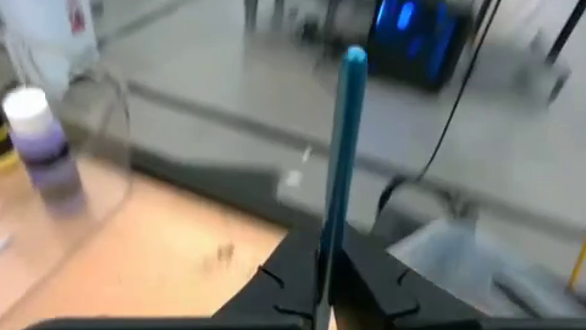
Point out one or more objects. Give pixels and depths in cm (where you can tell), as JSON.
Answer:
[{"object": "thin blue paintbrush", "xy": [343, 155]}, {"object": "purple bottle", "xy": [43, 141], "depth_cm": 27.8}]

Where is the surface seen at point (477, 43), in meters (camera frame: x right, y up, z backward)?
(1.168, 0.769, -2.534)

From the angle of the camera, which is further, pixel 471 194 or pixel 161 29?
pixel 161 29

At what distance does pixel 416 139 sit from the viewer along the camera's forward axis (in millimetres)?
1879

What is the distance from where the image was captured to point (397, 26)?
7.000ft

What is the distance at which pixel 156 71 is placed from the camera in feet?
6.887

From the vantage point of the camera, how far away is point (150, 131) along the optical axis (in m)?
1.718

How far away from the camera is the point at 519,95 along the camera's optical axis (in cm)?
228.8

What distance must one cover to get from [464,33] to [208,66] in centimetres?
136.7

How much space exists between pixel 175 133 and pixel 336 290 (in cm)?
172.5

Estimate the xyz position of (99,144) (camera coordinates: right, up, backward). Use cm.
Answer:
(-18.7, 1.9, -37.5)

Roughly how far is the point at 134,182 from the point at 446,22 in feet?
6.768

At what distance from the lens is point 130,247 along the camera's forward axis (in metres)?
0.310

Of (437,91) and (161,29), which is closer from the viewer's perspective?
(437,91)

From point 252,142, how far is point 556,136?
1524 millimetres

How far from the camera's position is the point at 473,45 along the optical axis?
8.185 feet

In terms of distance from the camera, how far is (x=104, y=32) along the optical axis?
2370 millimetres
